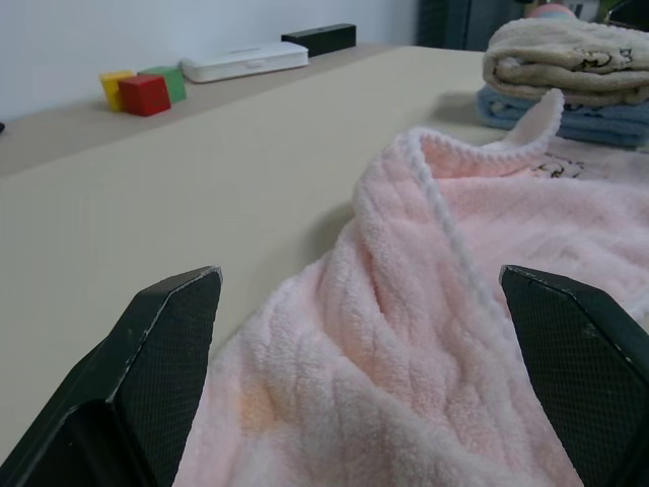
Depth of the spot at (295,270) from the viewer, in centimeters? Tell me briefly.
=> From the lens, the spot at (295,270) is about 22.3 cm away.
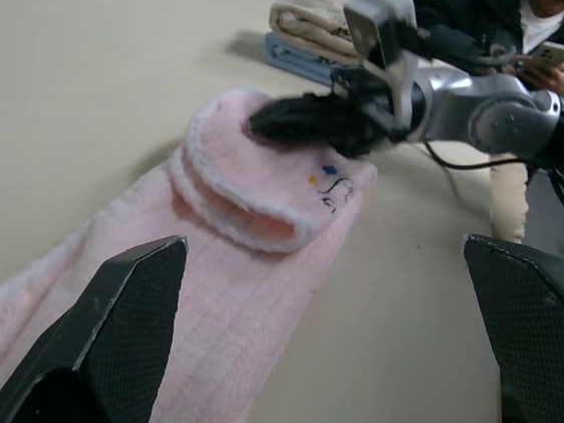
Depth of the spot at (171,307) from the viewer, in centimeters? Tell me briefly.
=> From the lens, the spot at (171,307) is about 9.3 cm away.
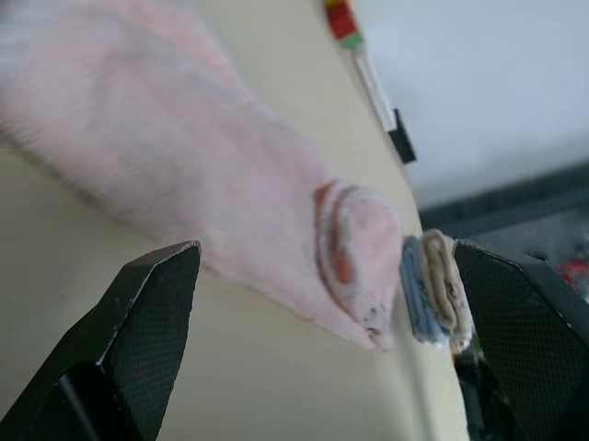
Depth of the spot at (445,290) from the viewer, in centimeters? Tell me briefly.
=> From the lens, the spot at (445,290) is about 53.3 cm away.
